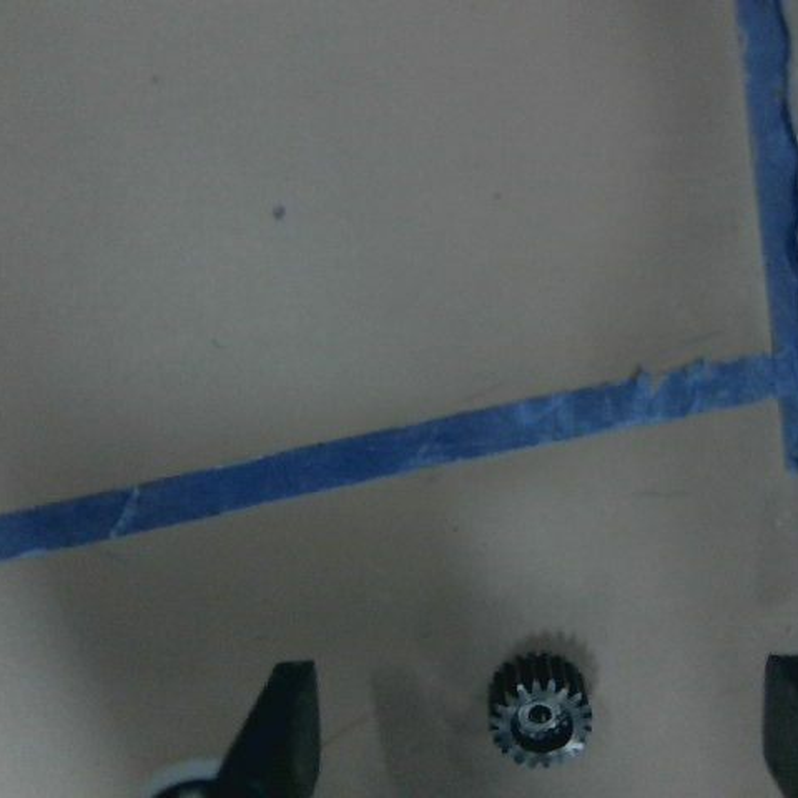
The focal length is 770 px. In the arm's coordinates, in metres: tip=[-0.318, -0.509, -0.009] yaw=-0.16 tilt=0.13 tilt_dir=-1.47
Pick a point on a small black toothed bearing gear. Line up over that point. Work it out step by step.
Small black toothed bearing gear: at (541, 710)
Spot straight below the gripper: (532, 656)
Gap right in the image ≈ 0.001 m
Gap up in the image ≈ -0.012 m
Image right, in the arm's axes = (cos(yaw), sin(yaw)) = (cos(-0.16), sin(-0.16)) = (0.987, -0.159)
Image up, in the arm's axes = (-sin(yaw), cos(yaw)) = (0.159, 0.987)
Move = gap right × image right + gap up × image up = 0.001 × (0.987, -0.159) + (-0.012) × (0.159, 0.987) = (-0.001, -0.012) m
Goal = tip + move = (-0.318, -0.509) + (-0.001, -0.012) = (-0.319, -0.521) m
Length of the move = √((-0.001)² + (-0.012)²) = 0.012 m
Lined up already (within 0.02 m)? 0.012 < 0.02, so yes
